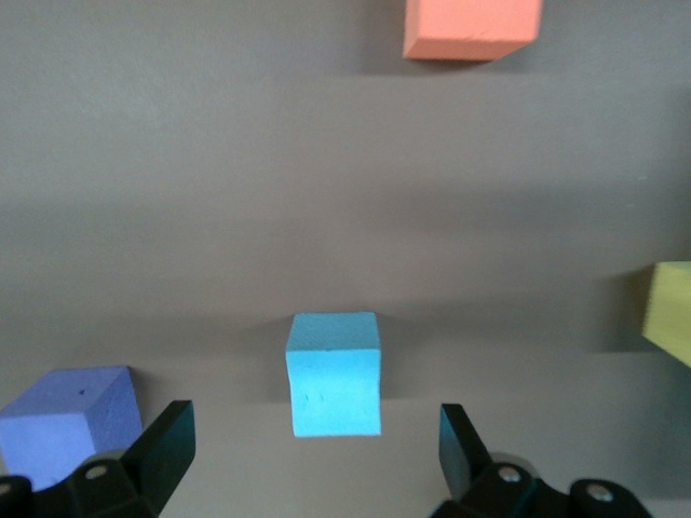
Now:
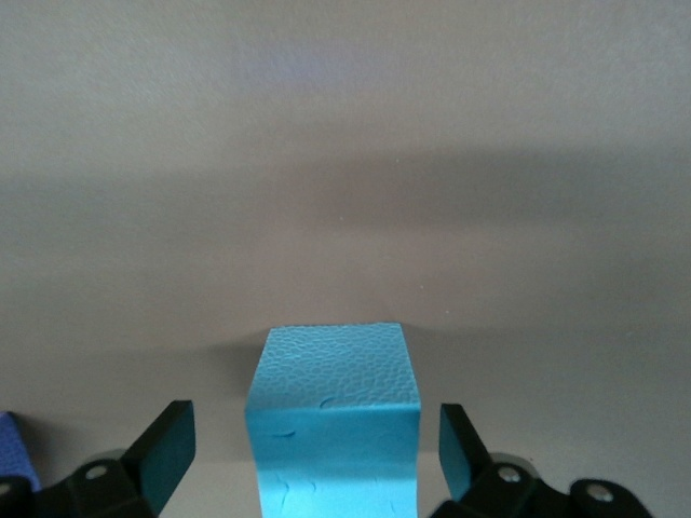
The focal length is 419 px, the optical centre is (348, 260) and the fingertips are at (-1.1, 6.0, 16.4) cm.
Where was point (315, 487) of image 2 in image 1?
[323, 398]
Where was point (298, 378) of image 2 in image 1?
[314, 339]
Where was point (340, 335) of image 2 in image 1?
[338, 318]
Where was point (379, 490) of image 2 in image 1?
[358, 401]
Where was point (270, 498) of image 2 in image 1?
[298, 404]
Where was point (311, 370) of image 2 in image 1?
[321, 336]
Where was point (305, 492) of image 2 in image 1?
[317, 401]
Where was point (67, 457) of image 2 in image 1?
[160, 402]
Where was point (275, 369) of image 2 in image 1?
[301, 334]
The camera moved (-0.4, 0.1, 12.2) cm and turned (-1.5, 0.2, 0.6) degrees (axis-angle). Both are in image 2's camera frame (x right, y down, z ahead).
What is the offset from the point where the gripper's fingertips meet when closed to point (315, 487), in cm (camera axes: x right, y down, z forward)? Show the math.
Match in image 1: (323, 398)
Lens distortion: small
Corrected for the turn = (323, 398) rotated by (1.5, -0.2, -0.6) degrees = (323, 386)
Shift in y = 386 − 487 = -101 px
Pixels from centre = 386 − 260 = 126 px
Depth = (focal length × move down − pixels from centre × move ahead) / shift = (419 × 0.1 − 126 × 12.2) / (-101) = (41.9 − 1537.2) / (-101) = -1495.3 / (-101) = 14.8 cm
Right of the camera = (x − centre x) × depth / focal length = (315 − 348) × 14.8 / 419 = -1.2 cm
Down from the camera = (y − centre y) × depth / focal length = (487 − 260) × 14.8 / 419 = 8.0 cm
From the fingertips = (right, down, depth) − fingertips = (-1.2, 8.0, 14.8) − (-1.1, 6.0, 16.4) = (-0.1, 2.0, -1.6) cm
Between the fingers? no
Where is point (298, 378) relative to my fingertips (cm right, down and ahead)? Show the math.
Match in image 1: (314, 339)
Lens distortion: small
Corrected for the turn = (314, 339) rotated by (1.5, -0.2, -0.6) degrees = (313, 328)
Shift in y = 328 − 378 = -50 px
Pixels from centre = 328 − 260 = 68 px
Depth = (focal length × move down − pixels from centre × move ahead) / shift = (419 × 0.1 − 68 × 12.2) / (-50) = (41.9 − 829.6) / (-50) = -787.7 / (-50) = 15.8 cm
Right of the camera = (x − centre x) × depth / focal length = (298 − 348) × 15.8 / 419 = -1.9 cm
Down from the camera = (y − centre y) × depth / focal length = (378 − 260) × 15.8 / 419 = 4.4 cm
From the fingertips = (right, down, depth) − fingertips = (-1.9, 4.4, 15.8) − (-1.1, 6.0, 16.4) = (-0.8, -1.6, -0.6) cm
Between the fingers? maybe
